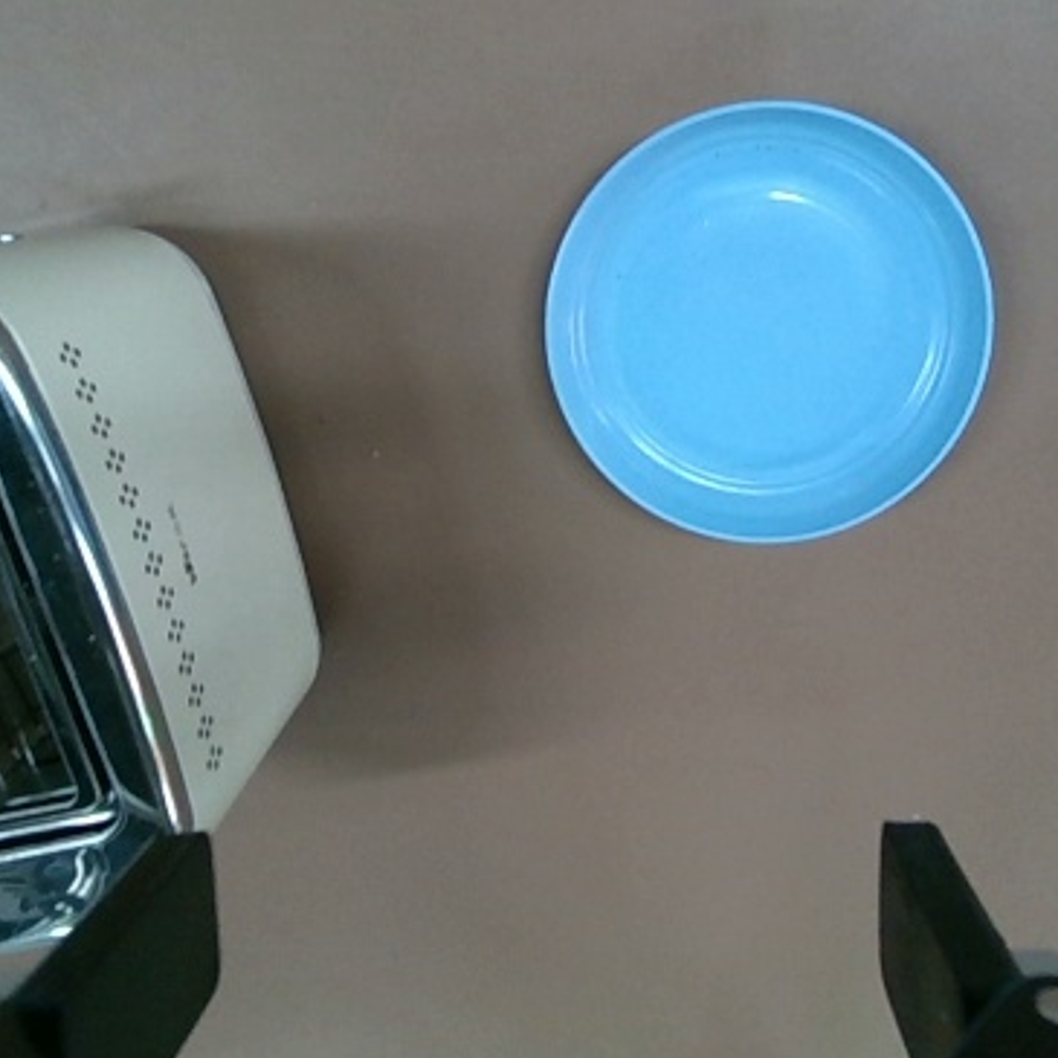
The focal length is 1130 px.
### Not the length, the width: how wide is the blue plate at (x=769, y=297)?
19.9 centimeters

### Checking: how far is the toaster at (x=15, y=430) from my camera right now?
35.6 centimeters

